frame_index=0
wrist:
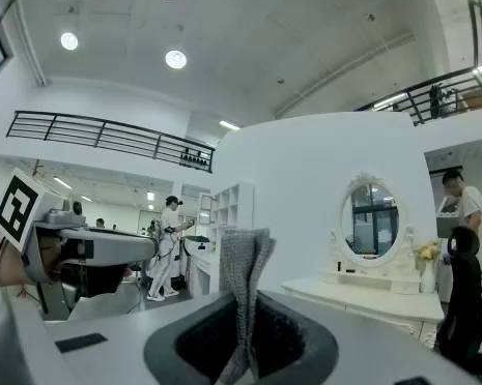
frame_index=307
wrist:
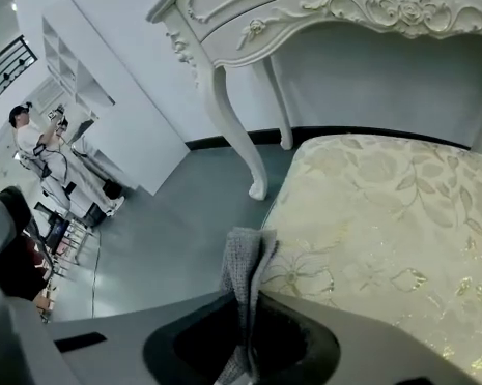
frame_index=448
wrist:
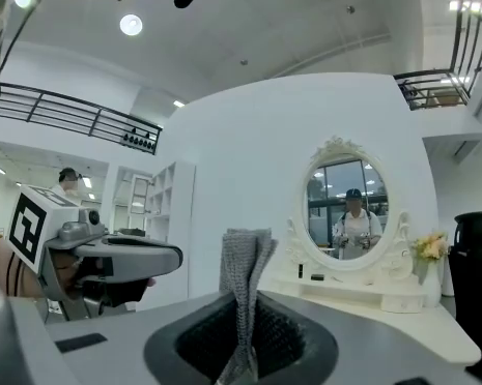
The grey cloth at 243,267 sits 9 cm from the camera.
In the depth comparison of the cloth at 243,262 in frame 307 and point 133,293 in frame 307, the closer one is the cloth at 243,262 in frame 307.
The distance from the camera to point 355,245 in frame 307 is 9 cm.
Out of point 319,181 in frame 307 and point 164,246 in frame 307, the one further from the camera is point 164,246 in frame 307.
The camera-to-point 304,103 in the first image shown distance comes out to 523 cm.
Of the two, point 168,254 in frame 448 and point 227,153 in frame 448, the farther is point 227,153 in frame 448.
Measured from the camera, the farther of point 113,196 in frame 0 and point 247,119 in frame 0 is point 247,119 in frame 0.
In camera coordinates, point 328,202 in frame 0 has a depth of 130 cm.
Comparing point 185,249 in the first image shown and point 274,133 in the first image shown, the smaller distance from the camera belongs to point 274,133 in the first image shown.
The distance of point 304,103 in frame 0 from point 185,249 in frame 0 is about 603 cm.
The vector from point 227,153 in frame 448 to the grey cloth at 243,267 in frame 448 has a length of 148 cm.
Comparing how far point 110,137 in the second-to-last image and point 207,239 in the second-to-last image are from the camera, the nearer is point 207,239 in the second-to-last image.
